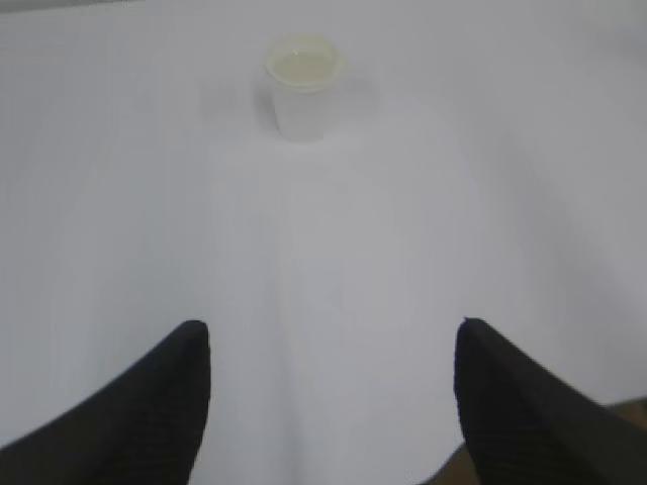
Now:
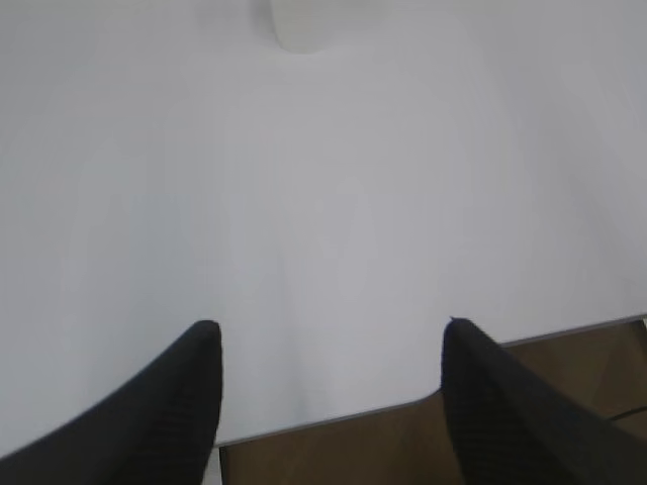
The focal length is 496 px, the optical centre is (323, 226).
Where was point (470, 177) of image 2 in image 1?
[462, 272]
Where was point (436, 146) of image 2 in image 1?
[428, 240]
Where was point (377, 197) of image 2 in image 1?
[372, 292]
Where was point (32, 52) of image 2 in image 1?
[42, 145]
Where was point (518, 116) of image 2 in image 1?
[506, 210]
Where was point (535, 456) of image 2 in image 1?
on the gripper
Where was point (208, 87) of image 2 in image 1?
[210, 180]
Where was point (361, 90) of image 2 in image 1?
[356, 183]
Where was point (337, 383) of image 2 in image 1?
out of view
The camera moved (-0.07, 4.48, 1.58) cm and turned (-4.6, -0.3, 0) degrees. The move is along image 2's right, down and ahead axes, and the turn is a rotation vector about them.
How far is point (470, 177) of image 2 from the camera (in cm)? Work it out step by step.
Same point in image 1: (462, 272)
Lens distortion: small
With the camera's turn undone = (462, 272) rotated by (4.6, 0.3, 0) degrees = (464, 232)
Parallax in y = 232 − 177 = 55 px
Pixels from centre = 232 − 226 = 6 px
Depth = (focal length × move down − pixels from centre × move ahead) / parallax = (496 × 4.48 − 6 × 1.58) / 55 = (2222.08 − 9.48) / 55 = 2212.6 / 55 = 40.2 cm
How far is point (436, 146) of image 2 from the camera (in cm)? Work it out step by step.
Same point in image 1: (428, 240)
Lens distortion: small
With the camera's turn undone = (428, 240) rotated by (4.6, 0.3, 0) degrees = (431, 200)
Parallax in y = 200 − 146 = 54 px
Pixels from centre = 200 − 226 = -26 px
Depth = (focal length × move down − pixels from centre × move ahead) / parallax = (496 × 4.48 − (-26) × 1.58) / 54 = (2222.08 − (-41.08)) / 54 = 2263.16 / 54 = 41.9 cm
